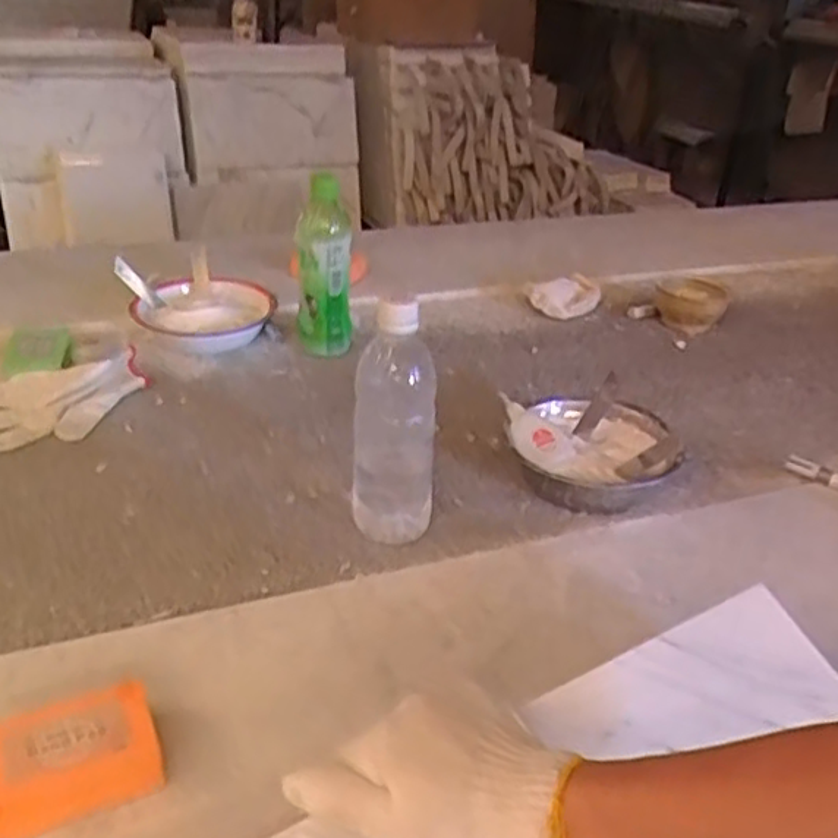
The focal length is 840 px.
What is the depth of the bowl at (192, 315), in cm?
104.5
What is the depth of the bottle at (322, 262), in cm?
96.7
